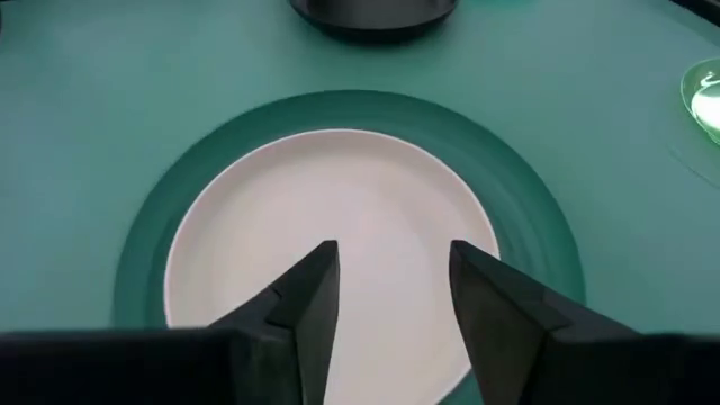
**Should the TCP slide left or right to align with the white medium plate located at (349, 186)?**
Left

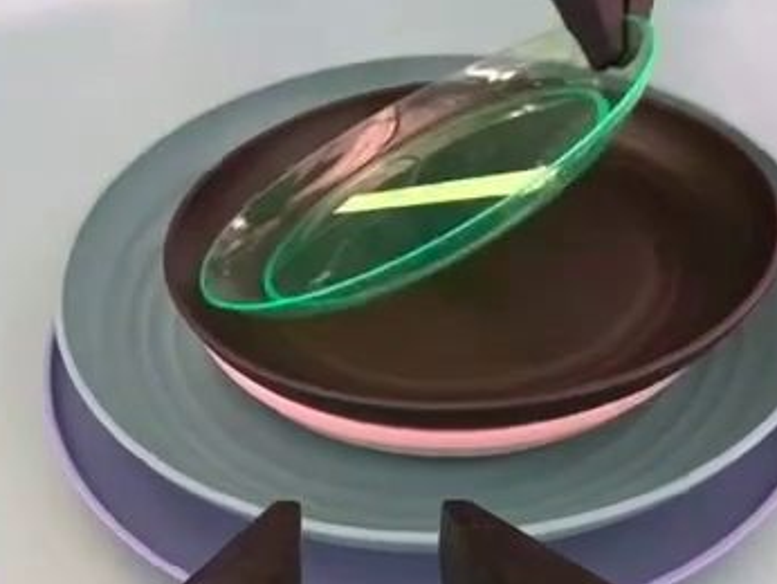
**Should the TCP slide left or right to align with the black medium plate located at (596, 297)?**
Right

